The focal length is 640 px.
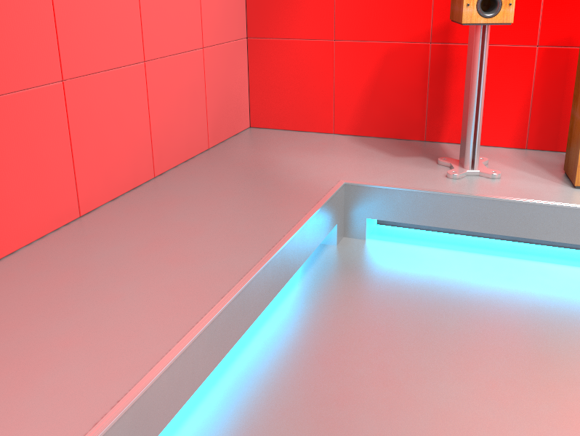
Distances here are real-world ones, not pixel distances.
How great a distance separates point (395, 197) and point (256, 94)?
1277 millimetres

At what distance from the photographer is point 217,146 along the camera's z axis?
10.8 feet

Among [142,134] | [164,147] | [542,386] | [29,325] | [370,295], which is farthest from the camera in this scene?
[164,147]

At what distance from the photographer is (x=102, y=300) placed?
1791 mm

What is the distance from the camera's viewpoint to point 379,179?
276cm

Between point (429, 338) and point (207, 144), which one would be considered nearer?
point (429, 338)

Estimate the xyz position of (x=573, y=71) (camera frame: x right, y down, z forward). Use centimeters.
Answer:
(132, -68, 297)

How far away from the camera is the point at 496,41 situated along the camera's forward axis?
3044mm

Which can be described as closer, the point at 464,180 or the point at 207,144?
the point at 464,180

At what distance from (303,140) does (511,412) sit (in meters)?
1.98

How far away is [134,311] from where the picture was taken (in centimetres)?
173

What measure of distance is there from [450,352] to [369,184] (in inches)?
35.9

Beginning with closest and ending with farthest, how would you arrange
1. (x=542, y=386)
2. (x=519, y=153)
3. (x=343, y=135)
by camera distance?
(x=542, y=386) < (x=519, y=153) < (x=343, y=135)

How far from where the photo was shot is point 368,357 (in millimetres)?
1958

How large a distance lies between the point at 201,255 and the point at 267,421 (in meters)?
0.59

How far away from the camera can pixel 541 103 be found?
3.07 m

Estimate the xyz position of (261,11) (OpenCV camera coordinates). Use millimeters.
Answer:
(-154, -1106, 3416)

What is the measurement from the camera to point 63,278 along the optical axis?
1.92 meters

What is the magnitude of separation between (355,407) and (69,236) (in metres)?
1.13

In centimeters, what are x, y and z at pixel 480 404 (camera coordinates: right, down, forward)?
(51, 50, 174)

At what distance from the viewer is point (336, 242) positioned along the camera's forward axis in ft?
8.93

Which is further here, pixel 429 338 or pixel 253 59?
pixel 253 59

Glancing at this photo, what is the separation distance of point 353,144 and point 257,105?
651mm
